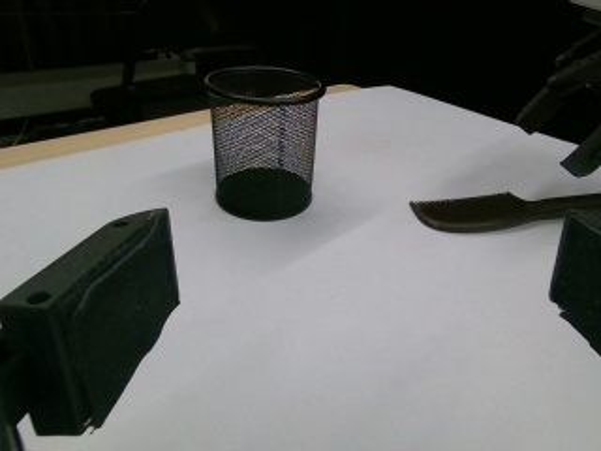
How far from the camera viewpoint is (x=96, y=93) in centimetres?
122.5

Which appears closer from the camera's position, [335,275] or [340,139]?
[335,275]

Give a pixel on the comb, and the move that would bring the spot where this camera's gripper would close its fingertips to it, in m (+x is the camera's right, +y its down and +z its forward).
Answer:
(493, 207), offset (0.154, -0.018, 0.244)

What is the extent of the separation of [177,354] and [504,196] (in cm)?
31.4

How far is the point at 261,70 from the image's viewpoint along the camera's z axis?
13.41 inches

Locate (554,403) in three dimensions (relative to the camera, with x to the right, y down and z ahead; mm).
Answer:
(133, 93, 201)

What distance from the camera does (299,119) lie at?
292 millimetres

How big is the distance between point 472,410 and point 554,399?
0.048m

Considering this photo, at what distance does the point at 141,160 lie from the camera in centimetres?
40.8

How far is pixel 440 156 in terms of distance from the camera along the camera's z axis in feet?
1.502

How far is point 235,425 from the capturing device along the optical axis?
191 millimetres

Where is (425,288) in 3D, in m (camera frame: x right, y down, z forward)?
(0.086, 0.043, 0.272)

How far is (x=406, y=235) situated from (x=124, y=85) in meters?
0.919

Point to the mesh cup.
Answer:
(263, 141)

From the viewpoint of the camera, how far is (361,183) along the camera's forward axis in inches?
15.48

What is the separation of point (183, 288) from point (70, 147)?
0.946 feet

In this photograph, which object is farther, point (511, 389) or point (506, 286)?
point (506, 286)

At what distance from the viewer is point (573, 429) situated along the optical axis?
0.621 feet

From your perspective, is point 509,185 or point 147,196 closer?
point 147,196
